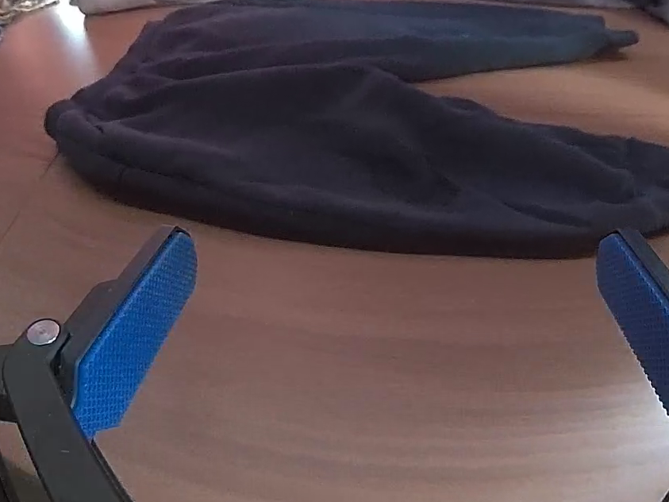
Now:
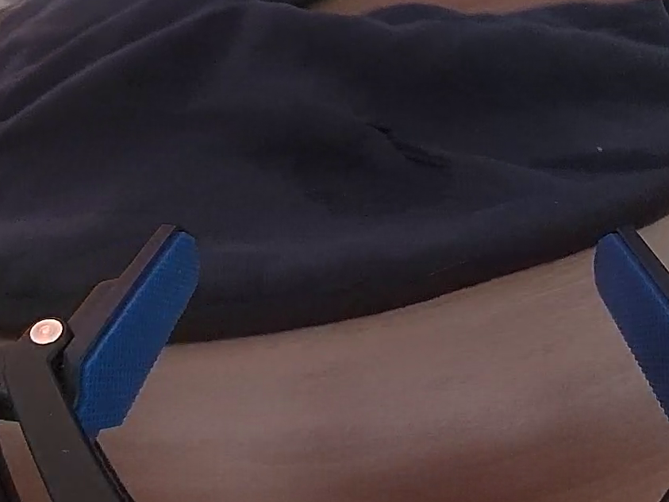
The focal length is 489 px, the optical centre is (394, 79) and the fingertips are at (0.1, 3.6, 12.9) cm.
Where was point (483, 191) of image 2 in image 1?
[472, 208]
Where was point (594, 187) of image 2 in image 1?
[536, 225]
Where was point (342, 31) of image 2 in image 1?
[422, 101]
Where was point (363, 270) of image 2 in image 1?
[390, 223]
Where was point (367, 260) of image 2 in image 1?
[394, 218]
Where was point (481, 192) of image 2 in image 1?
[470, 208]
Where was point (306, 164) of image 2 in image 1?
[375, 163]
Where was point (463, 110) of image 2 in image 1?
[475, 165]
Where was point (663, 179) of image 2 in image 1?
[577, 231]
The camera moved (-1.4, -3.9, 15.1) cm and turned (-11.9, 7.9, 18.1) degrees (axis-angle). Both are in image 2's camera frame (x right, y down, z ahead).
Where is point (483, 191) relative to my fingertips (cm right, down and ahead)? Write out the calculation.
Same point in image 1: (472, 208)
Lens distortion: small
With the camera's turn undone = (472, 208) rotated by (11.9, -7.9, -18.1) degrees = (423, 85)
Shift in y = 85 − 191 = -106 px
Pixels from centre = 85 − 79 = 6 px
Depth = (focal length × move down − pixels from centre × move ahead) ÷ shift = (489 × (-3.9) − 6 × 15.1) ÷ (-106) = (-1907.1 − 90.6) ÷ (-106) = -1997.7 ÷ (-106) = 18.8 cm
Right of the camera ≈ 3.6 cm
Down from the camera ≈ 4.5 cm
Offset = (right, down, depth) − fingertips = (3.6, 4.5, 18.8) − (0.1, 3.6, 12.9) = (3.5, 0.9, 5.9) cm
Is that point where the fingertips would close? no
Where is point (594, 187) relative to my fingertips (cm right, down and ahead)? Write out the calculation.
Same point in image 1: (536, 225)
Lens distortion: large, but it mostly cancels out here
With the camera's turn undone = (536, 225) rotated by (11.9, -7.9, -18.1) degrees = (483, 81)
Shift in x = 483 − 594 = -111 px
Pixels from centre = 483 − 394 = 89 px
Depth = (focal length × move right − pixels from centre × move ahead) ÷ shift = (489 × (-1.4) − 89 × 15.1) ÷ (-111) = (-684.6 − 1343.9) ÷ (-111) = -2028.5 ÷ (-111) = 18.3 cm
Right of the camera ≈ 8.1 cm
Down from the camera ≈ 4.3 cm
Offset = (right, down, depth) − fingertips = (8.1, 4.3, 18.3) − (0.1, 3.6, 12.9) = (8.0, 0.7, 5.4) cm
Is that point where the fingertips would close? no
